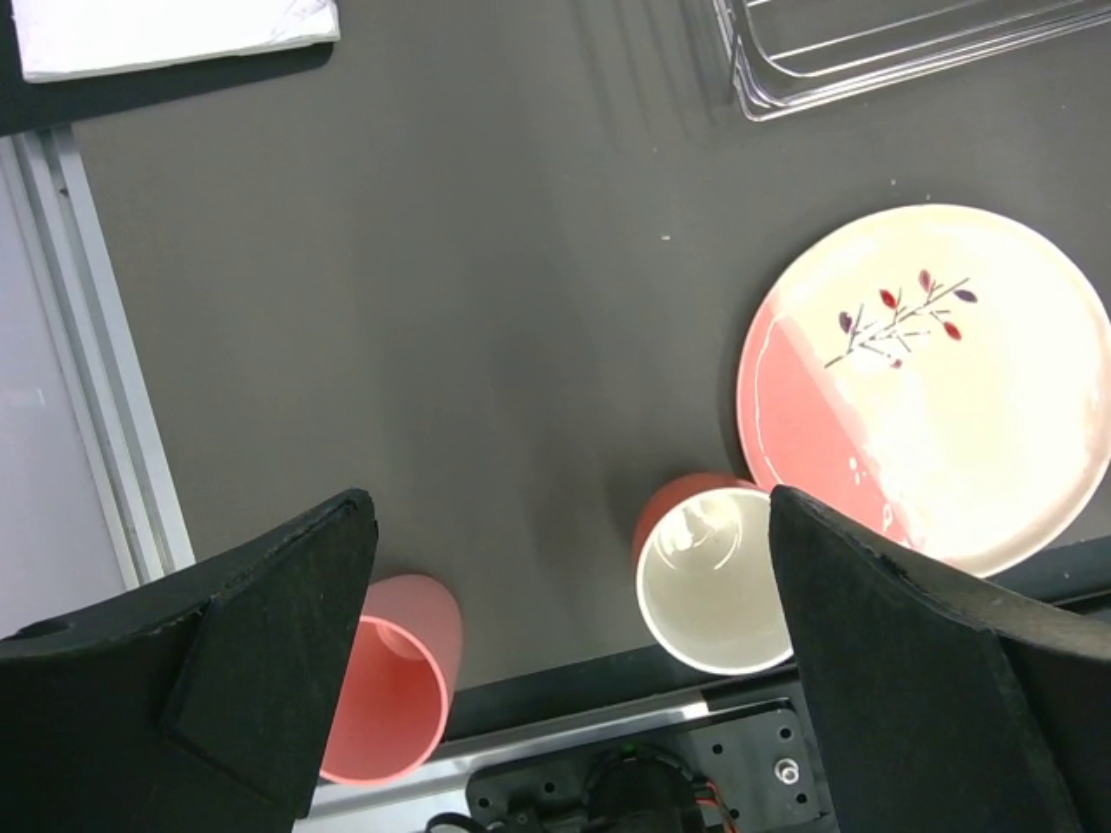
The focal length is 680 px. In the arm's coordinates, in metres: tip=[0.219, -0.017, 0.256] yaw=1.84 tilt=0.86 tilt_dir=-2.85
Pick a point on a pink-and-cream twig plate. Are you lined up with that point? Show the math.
Pink-and-cream twig plate: pixel (924, 382)
Spot straight below the gripper: (586, 448)
Error right in the image ≈ 0.187 m
Error up in the image ≈ 0.036 m
Image right, in the arm's axes = (cos(yaw), sin(yaw)) = (cos(1.84), sin(1.84)) = (-0.266, 0.964)
Image up, in the arm's axes = (-sin(yaw), cos(yaw)) = (-0.964, -0.266)
Move = error right × image right + error up × image up = 0.187 × (-0.266, 0.964) + 0.036 × (-0.964, -0.266) = (-0.084, 0.171) m
New position = tip + move = (0.219, -0.017) + (-0.084, 0.171) = (0.135, 0.154) m
Length of the move = √((-0.084)² + 0.171²) = 0.191 m
Lined up (within 0.02 m)? 0.191 ≥ 0.02, so no
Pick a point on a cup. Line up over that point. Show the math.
Cup: pixel (403, 707)
Spot straight below the gripper: (586, 448)
Error right in the image ≈ -0.092 m
Error up in the image ≈ -0.128 m
Image right, in the arm's axes = (cos(yaw), sin(yaw)) = (cos(1.84), sin(1.84)) = (-0.266, 0.964)
Image up, in the arm's axes = (-sin(yaw), cos(yaw)) = (-0.964, -0.266)
Move = error right × image right + error up × image up = -0.092 × (-0.266, 0.964) + (-0.128) × (-0.964, -0.266) = (0.148, -0.055) m
New position = tip + move = (0.219, -0.017) + (0.148, -0.055) = (0.367, -0.072) m
Length of the move = √(0.148² + (-0.055)²) = 0.158 m
Lined up to begin with (within 0.02 m)? 0.158 ≥ 0.02, so no
